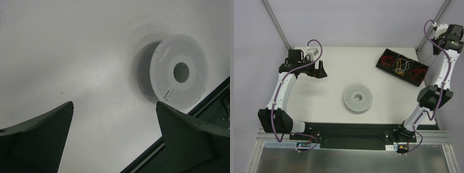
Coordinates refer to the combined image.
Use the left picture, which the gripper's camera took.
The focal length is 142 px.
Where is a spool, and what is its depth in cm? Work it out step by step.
Pixel: (179, 72)
Endpoints: (140, 61), (207, 78)
Apparent size = √((207 − 140)² + (78 − 61)²) = 69 px
Real size ≈ 20.0 cm
Distance from the camera = focal length × real size / apparent size = 142 × 20.0 / 69 = 41.2 cm
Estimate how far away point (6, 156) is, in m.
0.060
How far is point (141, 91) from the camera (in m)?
0.404
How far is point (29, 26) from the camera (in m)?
0.302
